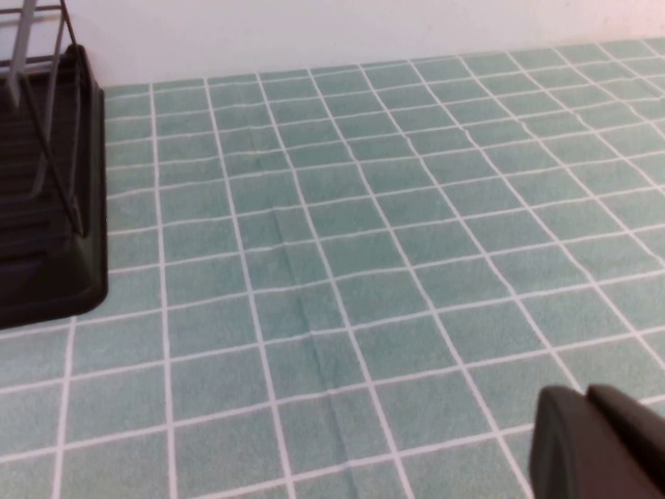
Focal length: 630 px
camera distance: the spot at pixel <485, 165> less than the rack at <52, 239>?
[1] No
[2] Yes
[1]
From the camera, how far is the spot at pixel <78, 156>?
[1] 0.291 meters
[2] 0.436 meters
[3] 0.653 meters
[2]
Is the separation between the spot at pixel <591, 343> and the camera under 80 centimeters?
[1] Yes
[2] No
[1]
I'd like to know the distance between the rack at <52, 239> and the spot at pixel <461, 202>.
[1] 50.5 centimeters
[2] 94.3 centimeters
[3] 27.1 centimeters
[3]
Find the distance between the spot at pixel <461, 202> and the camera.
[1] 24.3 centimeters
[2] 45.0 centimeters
[2]
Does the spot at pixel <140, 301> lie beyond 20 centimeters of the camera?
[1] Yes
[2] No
[1]
